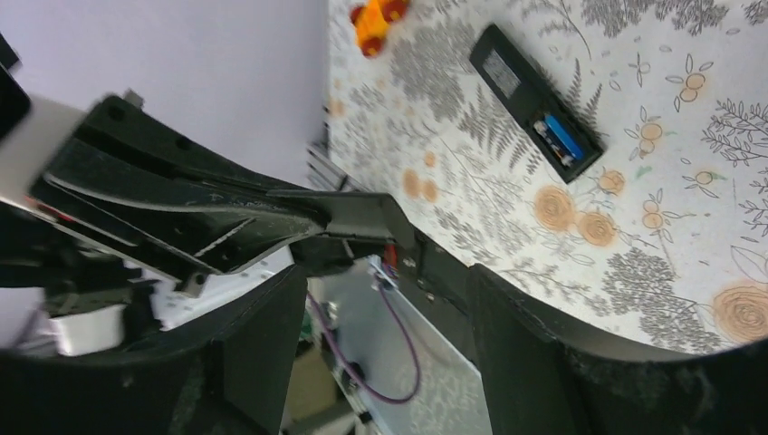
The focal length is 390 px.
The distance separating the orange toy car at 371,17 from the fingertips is 419 millimetres.
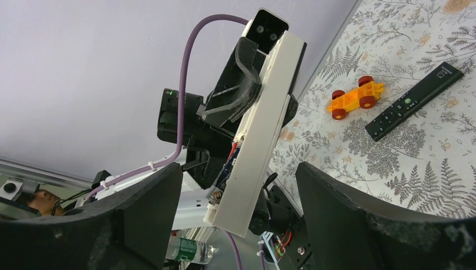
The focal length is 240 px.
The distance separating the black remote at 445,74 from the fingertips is 386 millimetres.
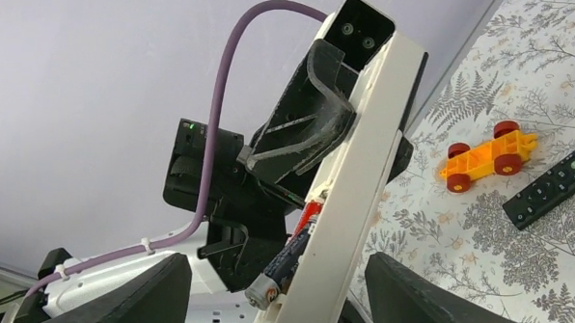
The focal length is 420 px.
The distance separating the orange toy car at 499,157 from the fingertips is 409 millimetres.
